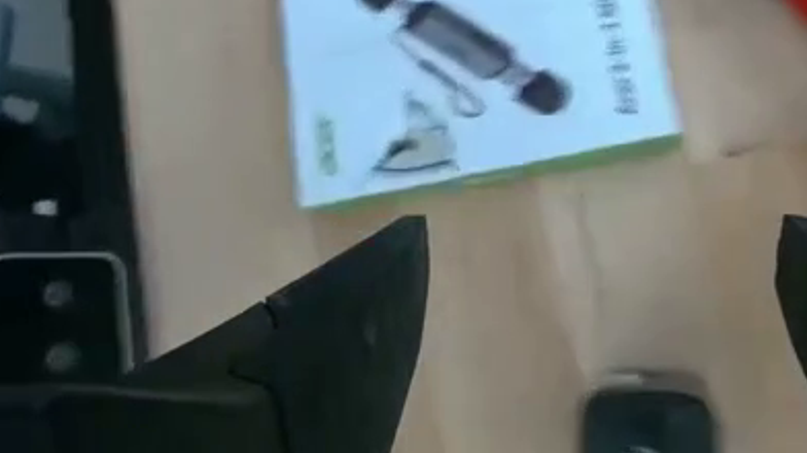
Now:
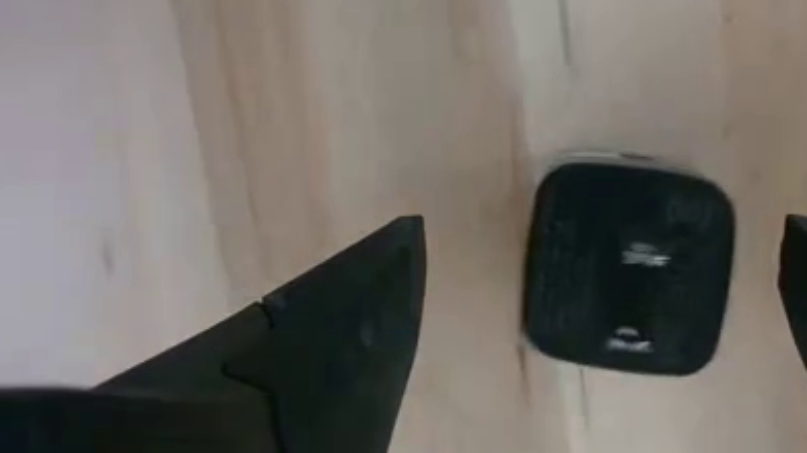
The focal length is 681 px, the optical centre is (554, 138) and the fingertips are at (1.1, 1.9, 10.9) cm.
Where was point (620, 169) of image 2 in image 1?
[636, 394]
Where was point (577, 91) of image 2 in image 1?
[609, 323]
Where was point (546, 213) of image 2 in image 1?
[589, 429]
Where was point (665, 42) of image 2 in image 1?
[668, 281]
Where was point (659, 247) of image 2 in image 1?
out of view
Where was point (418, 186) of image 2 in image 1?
[504, 405]
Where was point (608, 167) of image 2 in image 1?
[627, 394]
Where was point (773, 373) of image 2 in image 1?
out of view
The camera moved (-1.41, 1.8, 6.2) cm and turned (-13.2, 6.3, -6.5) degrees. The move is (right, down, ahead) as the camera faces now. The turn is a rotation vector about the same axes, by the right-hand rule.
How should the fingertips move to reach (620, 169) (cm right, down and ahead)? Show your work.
Match in image 1: (636, 394)
Lens distortion: small
Corrected for the turn = (636, 394) rotated by (13.2, -6.3, 6.5) degrees = (539, 229)
Parallax in x = 539 - 620 = -81 px
Pixels from centre = 539 - 554 = -15 px
Depth = (focal length * move right - pixels from centre * move ahead) / parallax = (681 * (-1.41) - (-15) * 6.2) / (-81) = (-960.21 - (-93)) / (-81) = -867.21 / (-81) = 10.7 cm
Right of the camera = (x - centre x) * depth / focal length = (620 - 554) * 10.7 / 681 = 1.0 cm
Down from the camera = (y - centre y) * depth / focal length = (169 - 138) * 10.7 / 681 = 0.5 cm
Offset = (right, down, depth) - fingertips = (1.0, 0.5, 10.7) - (1.1, 1.9, 10.9) = (-0.1, -1.4, -0.2) cm
Would the fingertips close on that exact spot? maybe
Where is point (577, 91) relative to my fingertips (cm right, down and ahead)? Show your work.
Match in image 1: (609, 323)
Lens distortion: small
Corrected for the turn = (609, 323) rotated by (13.2, -6.3, 6.5) degrees = (521, 162)
Parallax in y = 162 - 91 = 71 px
Pixels from centre = 162 - 138 = 24 px
Depth = (focal length * move down - pixels from centre * move ahead) / parallax = (681 * 1.8 - 24 * 6.2) / 71 = (1225.8 - 148.8) / 71 = 1077 / 71 = 15.2 cm
Right of the camera = (x - centre x) * depth / focal length = (577 - 554) * 15.2 / 681 = 0.5 cm
Down from the camera = (y - centre y) * depth / focal length = (91 - 138) * 15.2 / 681 = -1.0 cm
Offset = (right, down, depth) - fingertips = (0.5, -1.0, 15.2) - (1.1, 1.9, 10.9) = (-0.6, -2.9, 4.3) cm
Would the fingertips close on that exact spot? no
